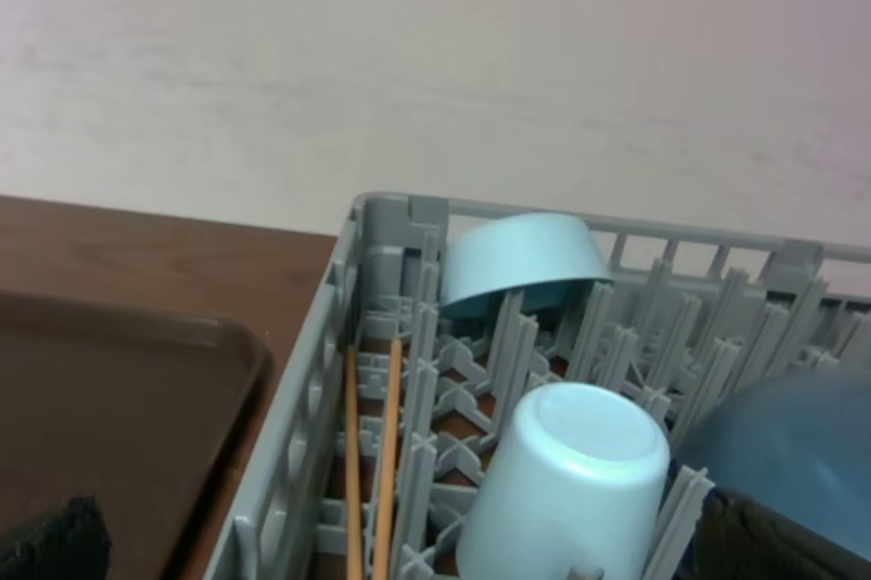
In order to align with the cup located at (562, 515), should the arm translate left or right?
Right.
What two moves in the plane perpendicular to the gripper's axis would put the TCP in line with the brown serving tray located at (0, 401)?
Left: 236mm and down: 119mm.
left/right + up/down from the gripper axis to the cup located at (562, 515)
Right: 60mm and down: 74mm.
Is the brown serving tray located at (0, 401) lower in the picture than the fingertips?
No.
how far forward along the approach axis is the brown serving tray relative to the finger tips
232mm.
